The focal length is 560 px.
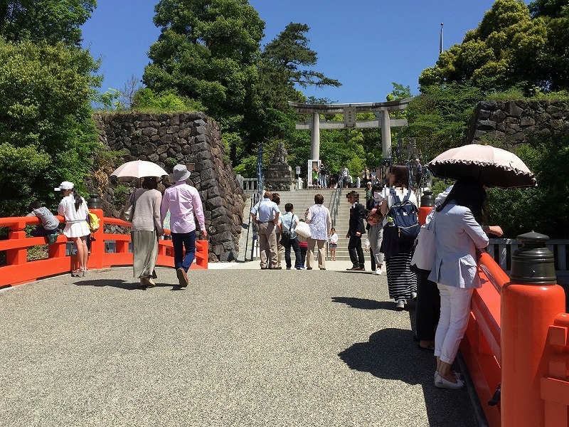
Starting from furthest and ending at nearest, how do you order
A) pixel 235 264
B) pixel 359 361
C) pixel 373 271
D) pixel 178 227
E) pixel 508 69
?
pixel 508 69
pixel 235 264
pixel 373 271
pixel 178 227
pixel 359 361

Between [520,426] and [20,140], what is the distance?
15532mm

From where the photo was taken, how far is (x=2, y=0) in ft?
64.7

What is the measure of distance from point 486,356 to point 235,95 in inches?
1220

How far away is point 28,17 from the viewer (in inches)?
808

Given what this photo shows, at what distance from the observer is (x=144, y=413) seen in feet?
12.4

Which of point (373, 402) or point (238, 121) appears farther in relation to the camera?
point (238, 121)

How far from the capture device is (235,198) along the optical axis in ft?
73.8

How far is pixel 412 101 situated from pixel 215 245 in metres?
17.0

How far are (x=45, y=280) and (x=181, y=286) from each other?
2.39m

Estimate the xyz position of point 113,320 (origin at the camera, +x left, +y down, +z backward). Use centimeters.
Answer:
(192, 120, -634)

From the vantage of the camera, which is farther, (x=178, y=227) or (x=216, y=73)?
(x=216, y=73)

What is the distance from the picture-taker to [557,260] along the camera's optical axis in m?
11.5

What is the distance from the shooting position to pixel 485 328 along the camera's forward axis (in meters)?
3.71

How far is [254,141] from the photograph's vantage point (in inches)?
1496

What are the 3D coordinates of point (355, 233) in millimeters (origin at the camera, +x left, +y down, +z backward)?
(-1547, 439, -12188)

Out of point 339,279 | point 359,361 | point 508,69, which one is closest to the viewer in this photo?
point 359,361

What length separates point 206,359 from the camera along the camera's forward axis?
191 inches

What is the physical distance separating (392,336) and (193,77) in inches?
1144

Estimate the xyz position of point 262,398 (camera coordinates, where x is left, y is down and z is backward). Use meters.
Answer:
(0.15, 1.31, -3.98)

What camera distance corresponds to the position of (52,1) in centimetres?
2023

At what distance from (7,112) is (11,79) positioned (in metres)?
0.87

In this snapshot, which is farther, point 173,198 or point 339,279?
point 339,279
